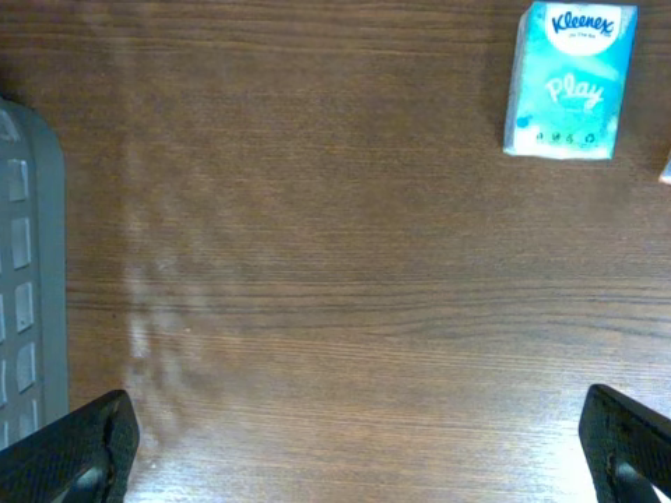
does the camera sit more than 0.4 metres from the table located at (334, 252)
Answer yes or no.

no

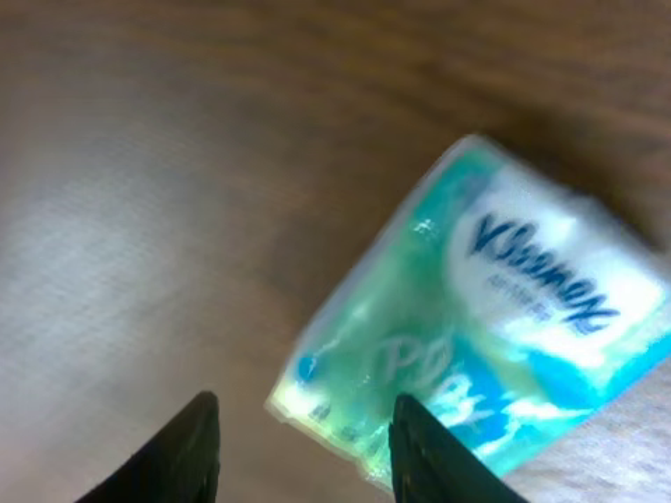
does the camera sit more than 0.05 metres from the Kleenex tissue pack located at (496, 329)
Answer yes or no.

yes

